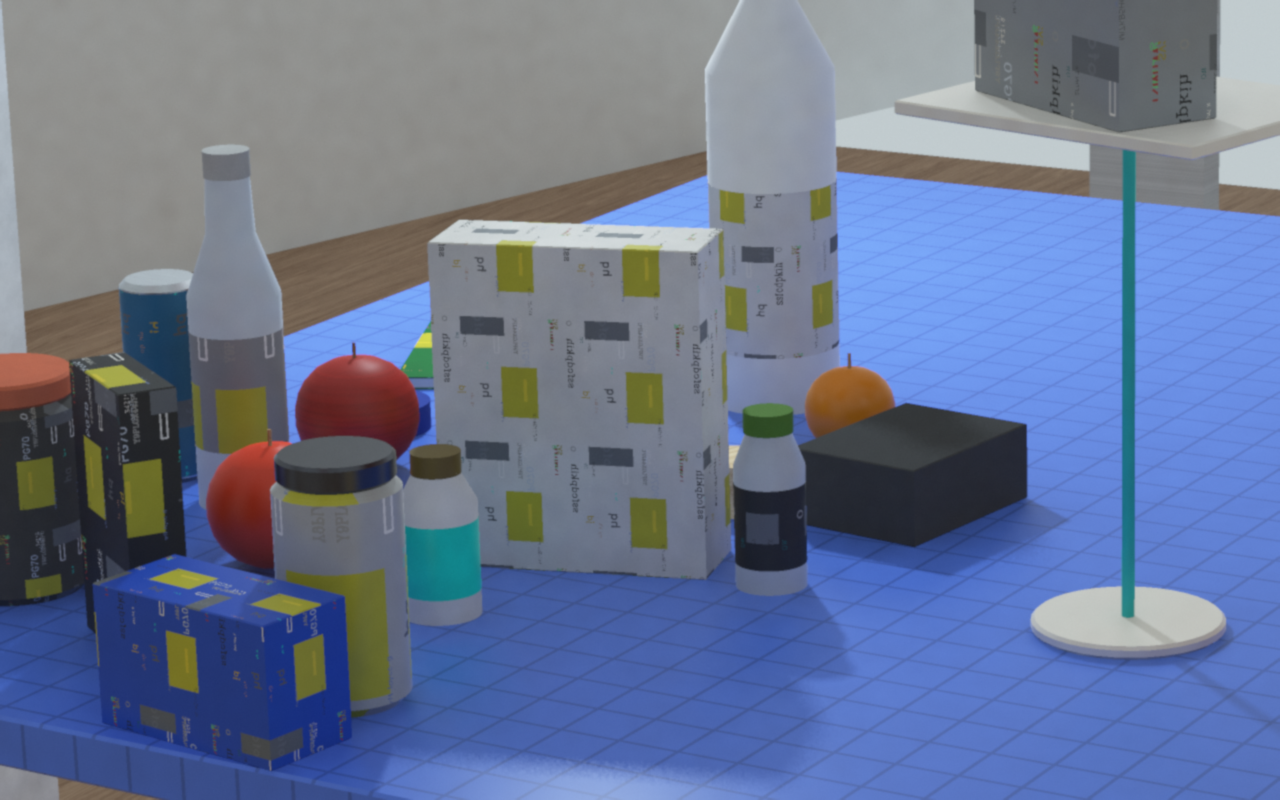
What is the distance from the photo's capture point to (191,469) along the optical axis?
2667mm

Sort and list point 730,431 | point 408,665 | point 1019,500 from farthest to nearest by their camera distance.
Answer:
point 730,431 > point 1019,500 > point 408,665

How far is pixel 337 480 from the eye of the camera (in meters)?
2.185

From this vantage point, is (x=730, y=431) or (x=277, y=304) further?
(x=730, y=431)

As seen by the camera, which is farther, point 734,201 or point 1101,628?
point 734,201

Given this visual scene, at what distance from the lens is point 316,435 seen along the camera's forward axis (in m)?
2.650

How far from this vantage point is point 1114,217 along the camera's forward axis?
3.326 metres

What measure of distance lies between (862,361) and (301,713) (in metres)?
0.850

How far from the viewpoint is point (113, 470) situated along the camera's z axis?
229.5 centimetres

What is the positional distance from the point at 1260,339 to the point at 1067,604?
2.112 ft

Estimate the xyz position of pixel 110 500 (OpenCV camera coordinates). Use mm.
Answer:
(-300, 57, 2308)

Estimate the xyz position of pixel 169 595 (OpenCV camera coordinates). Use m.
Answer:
(-0.252, 0.105, 2.180)

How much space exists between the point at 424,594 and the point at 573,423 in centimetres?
14.7

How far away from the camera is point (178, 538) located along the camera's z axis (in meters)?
2.302

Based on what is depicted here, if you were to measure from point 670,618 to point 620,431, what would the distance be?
0.125 meters

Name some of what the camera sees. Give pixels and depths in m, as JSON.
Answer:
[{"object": "bottle", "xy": [769, 504], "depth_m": 2.392}]

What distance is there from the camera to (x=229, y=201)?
2559 millimetres

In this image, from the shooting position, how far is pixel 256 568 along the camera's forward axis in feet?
8.163
